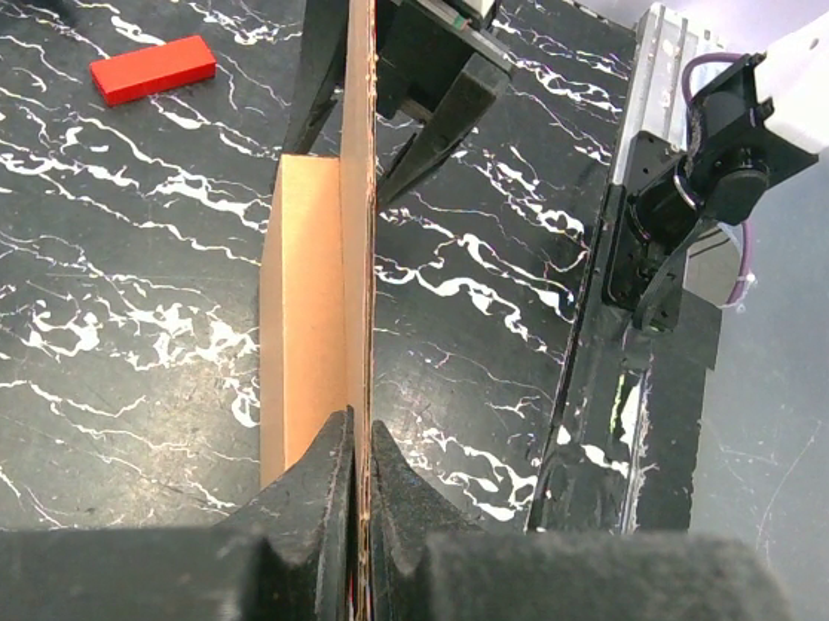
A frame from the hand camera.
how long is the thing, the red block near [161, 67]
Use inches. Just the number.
3.5

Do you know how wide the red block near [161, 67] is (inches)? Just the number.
1.3

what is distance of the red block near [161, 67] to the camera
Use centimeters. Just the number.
42.5

